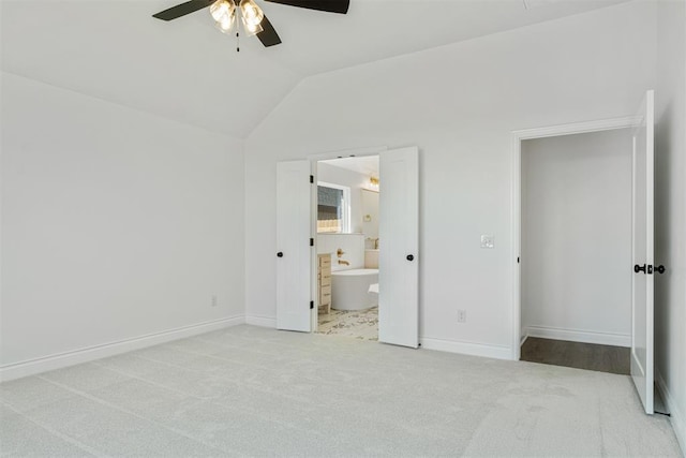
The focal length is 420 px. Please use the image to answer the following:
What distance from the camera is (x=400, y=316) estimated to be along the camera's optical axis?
4266 mm

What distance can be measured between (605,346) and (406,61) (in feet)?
11.9

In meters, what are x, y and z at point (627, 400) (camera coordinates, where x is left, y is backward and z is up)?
(-1.92, -2.81, -1.16)

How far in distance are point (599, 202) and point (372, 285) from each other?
3381 millimetres

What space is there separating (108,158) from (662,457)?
4649 millimetres

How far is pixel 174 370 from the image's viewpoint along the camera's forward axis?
3.48 m

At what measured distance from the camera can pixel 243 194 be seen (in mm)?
5480

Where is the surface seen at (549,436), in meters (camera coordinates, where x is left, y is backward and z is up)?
(-1.14, -2.30, -1.14)

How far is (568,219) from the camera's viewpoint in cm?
468

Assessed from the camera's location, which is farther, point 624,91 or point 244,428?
point 624,91

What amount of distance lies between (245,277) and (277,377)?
2.36 m

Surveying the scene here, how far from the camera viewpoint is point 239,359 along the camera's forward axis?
3799 mm

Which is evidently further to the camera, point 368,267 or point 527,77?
point 368,267

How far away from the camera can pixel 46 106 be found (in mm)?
3527

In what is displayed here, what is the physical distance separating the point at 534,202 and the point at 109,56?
4554mm

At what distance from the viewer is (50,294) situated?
355 centimetres

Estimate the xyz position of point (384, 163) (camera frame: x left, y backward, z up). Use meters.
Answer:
(-0.44, -4.41, 0.69)

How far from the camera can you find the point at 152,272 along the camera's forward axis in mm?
4379

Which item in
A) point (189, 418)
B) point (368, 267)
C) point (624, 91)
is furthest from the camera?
point (368, 267)

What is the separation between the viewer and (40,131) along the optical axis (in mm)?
3482

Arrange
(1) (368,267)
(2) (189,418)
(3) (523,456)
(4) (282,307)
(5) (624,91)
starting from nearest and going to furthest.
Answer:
(3) (523,456) → (2) (189,418) → (5) (624,91) → (4) (282,307) → (1) (368,267)

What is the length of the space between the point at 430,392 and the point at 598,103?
272 centimetres
